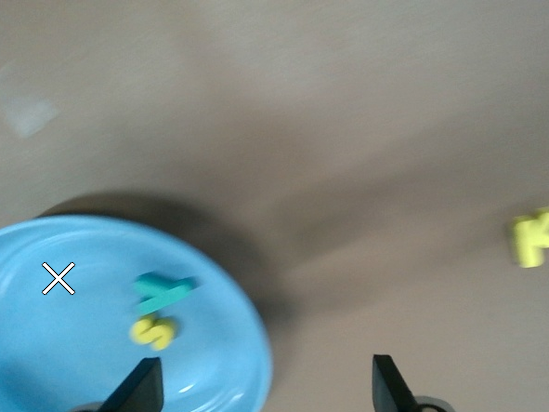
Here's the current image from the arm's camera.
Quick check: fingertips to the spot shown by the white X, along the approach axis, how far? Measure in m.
About 0.052 m

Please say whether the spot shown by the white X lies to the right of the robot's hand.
Nope

